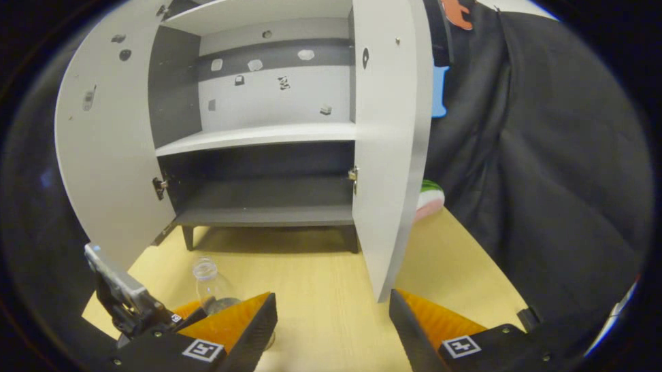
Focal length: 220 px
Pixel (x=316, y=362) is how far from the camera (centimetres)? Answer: 25.2cm
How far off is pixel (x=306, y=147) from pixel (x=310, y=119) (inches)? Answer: 4.0in
